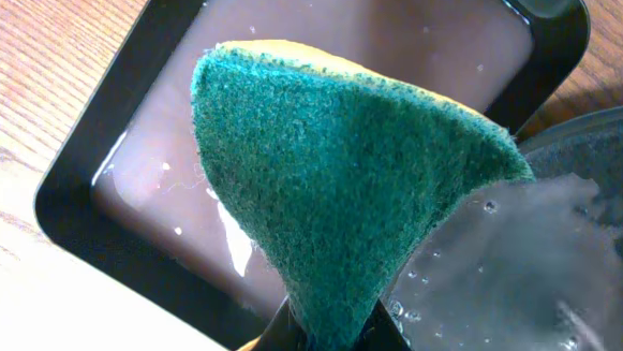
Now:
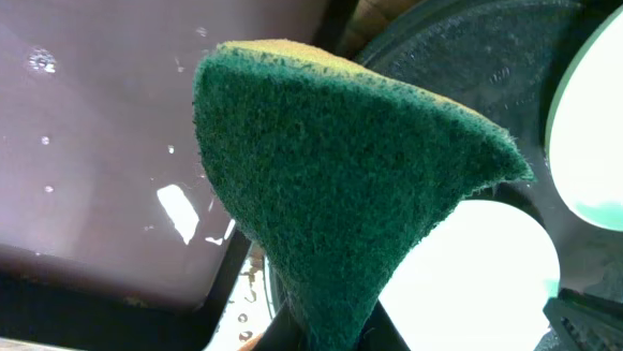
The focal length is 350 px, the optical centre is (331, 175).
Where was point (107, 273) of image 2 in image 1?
[233, 272]
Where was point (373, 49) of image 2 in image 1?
[525, 144]
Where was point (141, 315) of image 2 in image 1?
[248, 317]
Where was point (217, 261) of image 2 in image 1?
hidden
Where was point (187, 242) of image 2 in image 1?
hidden
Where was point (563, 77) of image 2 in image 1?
out of view
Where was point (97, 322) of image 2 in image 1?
[217, 313]
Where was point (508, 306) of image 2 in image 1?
out of view
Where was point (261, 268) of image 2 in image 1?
hidden
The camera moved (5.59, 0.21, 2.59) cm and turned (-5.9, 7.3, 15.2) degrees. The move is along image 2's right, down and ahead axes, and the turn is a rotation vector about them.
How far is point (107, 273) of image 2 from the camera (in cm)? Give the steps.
Same point in image 1: (233, 272)
Lens distortion: small
Without the rotation = (233, 272) rotated by (5.9, -7.3, -15.2) degrees = (212, 266)
Shift in x = 212 - 107 = 105 px
Pixels from centre = 212 - 331 = -119 px
Depth = (focal length · move right - pixels from centre · move ahead) / shift = (350 · 5.59 - (-119) · 2.59) / 105 = (1956.5 - (-308.21)) / 105 = 2264.71 / 105 = 21.6 cm
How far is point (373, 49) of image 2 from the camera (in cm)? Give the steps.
Same point in image 1: (525, 144)
Lens distortion: small
Without the rotation = (525, 144) rotated by (5.9, -7.3, -15.2) degrees = (455, 68)
Shift in x = 455 - 373 = 82 px
Pixels from centre = 455 - 331 = 124 px
Depth = (focal length · move right - pixels from centre · move ahead) / shift = (350 · 5.59 - 124 · 2.59) / 82 = (1956.5 - 321.16) / 82 = 1635.34 / 82 = 19.9 cm
